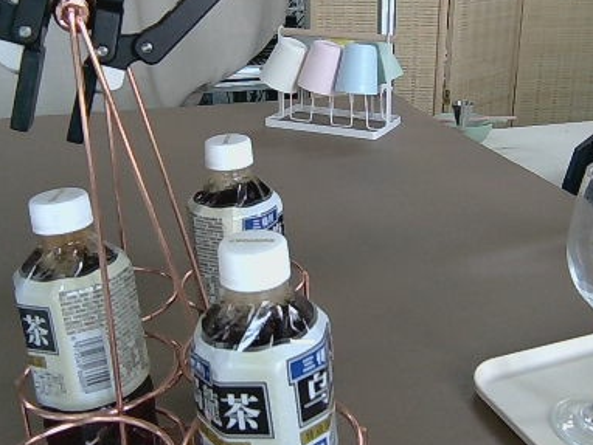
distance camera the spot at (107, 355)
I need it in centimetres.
39.7 cm

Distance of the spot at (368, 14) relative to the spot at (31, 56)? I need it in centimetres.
183.7 cm

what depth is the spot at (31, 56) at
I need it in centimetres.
29.4 cm

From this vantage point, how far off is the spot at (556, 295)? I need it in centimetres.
71.8 cm

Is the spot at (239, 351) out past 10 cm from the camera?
yep

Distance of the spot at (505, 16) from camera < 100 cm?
nope

